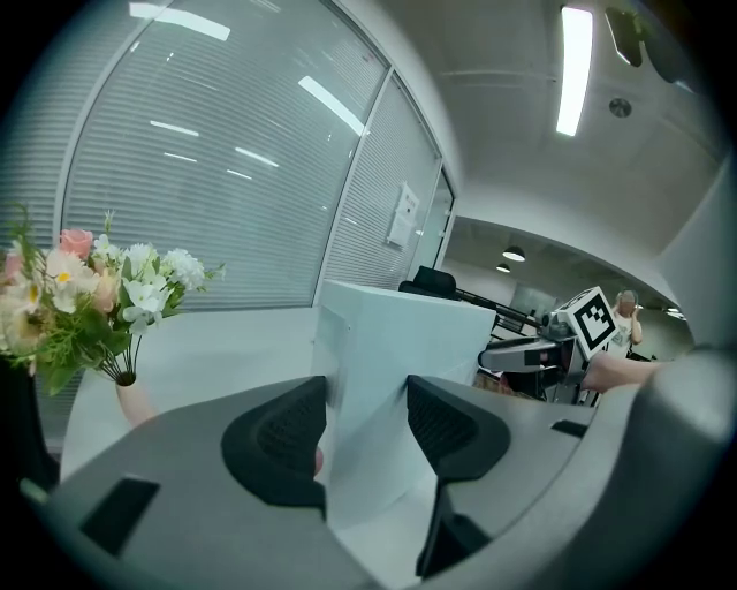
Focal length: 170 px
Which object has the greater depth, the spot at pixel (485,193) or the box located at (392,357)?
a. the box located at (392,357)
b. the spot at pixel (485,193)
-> b. the spot at pixel (485,193)
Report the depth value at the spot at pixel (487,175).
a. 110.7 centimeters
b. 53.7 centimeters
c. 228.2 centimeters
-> c. 228.2 centimeters
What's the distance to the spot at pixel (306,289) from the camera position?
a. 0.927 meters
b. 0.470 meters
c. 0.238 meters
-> a. 0.927 meters
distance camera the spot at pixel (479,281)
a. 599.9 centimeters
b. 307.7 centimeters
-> a. 599.9 centimeters
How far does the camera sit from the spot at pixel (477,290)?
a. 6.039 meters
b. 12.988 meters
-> a. 6.039 meters
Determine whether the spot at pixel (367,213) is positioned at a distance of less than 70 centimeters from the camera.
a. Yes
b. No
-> b. No
